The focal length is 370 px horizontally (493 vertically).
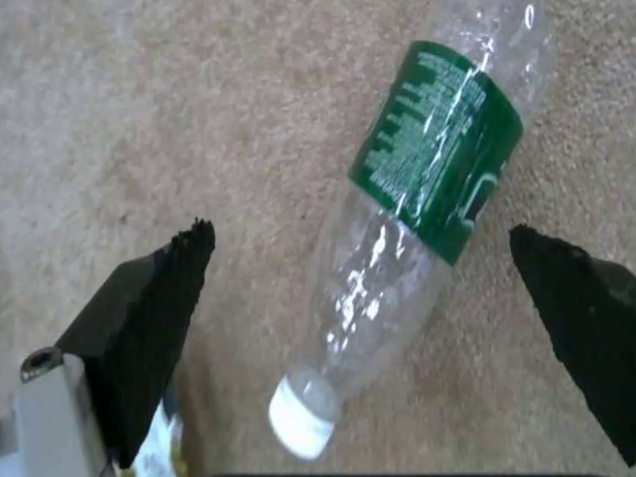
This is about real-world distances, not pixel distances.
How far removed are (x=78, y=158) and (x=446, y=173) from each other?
0.269 m

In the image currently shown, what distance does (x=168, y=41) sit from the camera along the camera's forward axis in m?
0.267

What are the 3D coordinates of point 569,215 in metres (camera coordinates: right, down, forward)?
(0.130, -0.009, 0.183)

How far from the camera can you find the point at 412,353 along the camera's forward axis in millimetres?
200

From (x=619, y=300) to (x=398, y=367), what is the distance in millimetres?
133

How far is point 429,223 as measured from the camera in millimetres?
149

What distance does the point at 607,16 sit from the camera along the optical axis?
18.4 cm

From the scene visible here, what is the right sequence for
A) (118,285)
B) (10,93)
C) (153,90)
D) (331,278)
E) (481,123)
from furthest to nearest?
(10,93), (153,90), (331,278), (481,123), (118,285)

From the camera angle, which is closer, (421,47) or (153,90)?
(421,47)

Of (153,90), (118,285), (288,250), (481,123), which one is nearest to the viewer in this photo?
(118,285)

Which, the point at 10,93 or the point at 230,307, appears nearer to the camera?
the point at 230,307

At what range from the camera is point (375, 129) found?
0.544 ft

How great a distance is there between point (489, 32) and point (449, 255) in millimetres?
72

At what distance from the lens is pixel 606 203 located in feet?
0.584

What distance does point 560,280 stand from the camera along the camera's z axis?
0.319 ft

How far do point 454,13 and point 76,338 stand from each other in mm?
161

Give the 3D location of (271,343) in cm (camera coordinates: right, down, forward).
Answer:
(-2.8, 4.8, 22.5)

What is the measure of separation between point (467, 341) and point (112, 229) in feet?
0.796

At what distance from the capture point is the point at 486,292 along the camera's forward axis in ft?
0.629

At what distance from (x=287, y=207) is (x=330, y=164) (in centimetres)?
3.4

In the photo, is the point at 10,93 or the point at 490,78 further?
the point at 10,93

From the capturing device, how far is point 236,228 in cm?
23.8

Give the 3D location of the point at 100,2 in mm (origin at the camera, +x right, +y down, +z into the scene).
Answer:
(-167, -137, 288)
